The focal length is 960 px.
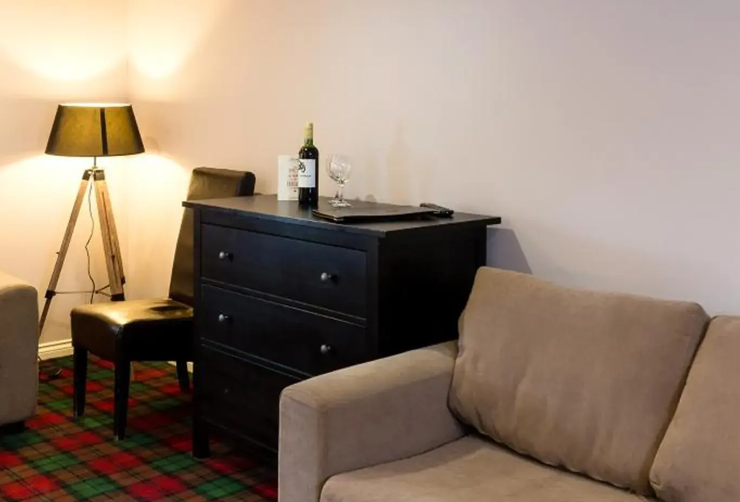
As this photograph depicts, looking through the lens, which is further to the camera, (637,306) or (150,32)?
(150,32)

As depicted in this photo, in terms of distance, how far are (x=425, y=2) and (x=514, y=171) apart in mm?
787

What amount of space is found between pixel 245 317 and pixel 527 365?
1258 millimetres

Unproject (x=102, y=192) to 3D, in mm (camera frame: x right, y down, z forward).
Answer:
(-1456, -319, 5140)

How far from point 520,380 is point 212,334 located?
1467mm

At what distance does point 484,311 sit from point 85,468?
1.82 meters

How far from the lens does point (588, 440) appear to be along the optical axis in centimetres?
273

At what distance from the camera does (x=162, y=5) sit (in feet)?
17.0

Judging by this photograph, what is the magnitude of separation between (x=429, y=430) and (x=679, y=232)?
102 centimetres

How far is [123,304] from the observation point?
14.6 feet

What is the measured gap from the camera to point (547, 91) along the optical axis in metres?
3.51

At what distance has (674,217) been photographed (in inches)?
126

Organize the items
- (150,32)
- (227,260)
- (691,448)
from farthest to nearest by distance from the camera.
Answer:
(150,32) → (227,260) → (691,448)

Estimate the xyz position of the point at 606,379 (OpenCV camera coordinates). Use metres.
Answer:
(0.65, 0.36, 2.75)

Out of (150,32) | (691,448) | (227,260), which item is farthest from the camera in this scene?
(150,32)

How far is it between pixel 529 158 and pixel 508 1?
1.83ft

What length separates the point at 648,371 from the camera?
8.91ft

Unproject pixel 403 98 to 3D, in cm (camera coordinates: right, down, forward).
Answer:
(12, -60, 399)

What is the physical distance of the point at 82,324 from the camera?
14.1 ft

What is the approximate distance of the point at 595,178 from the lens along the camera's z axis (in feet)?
11.1

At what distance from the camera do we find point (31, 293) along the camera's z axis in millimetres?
4087

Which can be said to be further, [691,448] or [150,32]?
[150,32]
